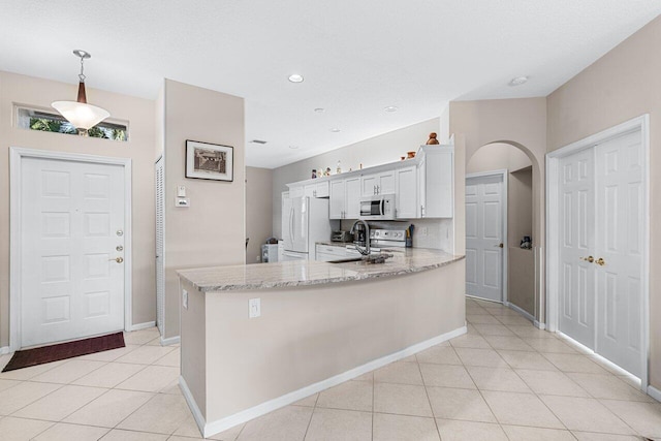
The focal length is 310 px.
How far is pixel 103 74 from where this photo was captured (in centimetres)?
318

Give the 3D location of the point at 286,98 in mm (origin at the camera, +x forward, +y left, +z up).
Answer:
(3781, 531, 1475)

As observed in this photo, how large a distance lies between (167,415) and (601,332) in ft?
12.4

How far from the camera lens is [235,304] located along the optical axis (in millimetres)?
1972

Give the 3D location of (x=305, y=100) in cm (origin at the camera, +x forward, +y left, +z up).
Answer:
(385, 31, 148)

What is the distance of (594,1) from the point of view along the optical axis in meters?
2.12

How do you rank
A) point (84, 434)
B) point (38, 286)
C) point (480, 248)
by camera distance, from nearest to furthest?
point (84, 434)
point (38, 286)
point (480, 248)

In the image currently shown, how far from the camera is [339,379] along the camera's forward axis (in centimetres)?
245

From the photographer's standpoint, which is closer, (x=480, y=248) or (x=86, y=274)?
(x=86, y=274)

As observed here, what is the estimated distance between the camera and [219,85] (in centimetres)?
342

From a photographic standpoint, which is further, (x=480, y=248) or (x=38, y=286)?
(x=480, y=248)

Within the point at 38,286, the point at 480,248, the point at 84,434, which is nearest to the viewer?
the point at 84,434

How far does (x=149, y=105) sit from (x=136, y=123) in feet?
0.89

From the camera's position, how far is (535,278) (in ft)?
12.8

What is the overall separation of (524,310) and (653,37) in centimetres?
328

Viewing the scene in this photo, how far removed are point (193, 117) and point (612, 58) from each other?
4041 mm

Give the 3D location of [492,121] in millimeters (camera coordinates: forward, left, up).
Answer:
(3801, -1966, 1206)

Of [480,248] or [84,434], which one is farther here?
[480,248]

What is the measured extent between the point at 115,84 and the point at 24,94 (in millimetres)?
828

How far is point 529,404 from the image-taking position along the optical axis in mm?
2201

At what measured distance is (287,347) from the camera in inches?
85.8

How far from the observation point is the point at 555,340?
3.42 metres

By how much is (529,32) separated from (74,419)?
4.29 m
